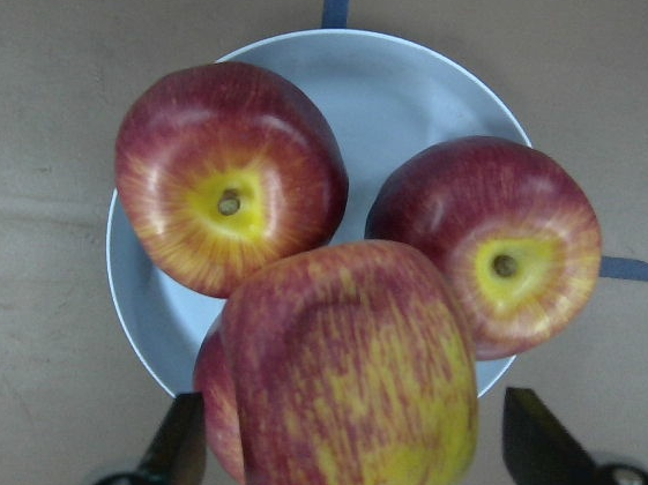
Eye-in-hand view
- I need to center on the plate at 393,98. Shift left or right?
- Confirmed: right.
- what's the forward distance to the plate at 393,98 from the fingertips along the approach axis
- Estimated 0.066 metres.
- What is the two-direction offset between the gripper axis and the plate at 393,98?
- You'd move 0.020 metres right and 0.098 metres up.
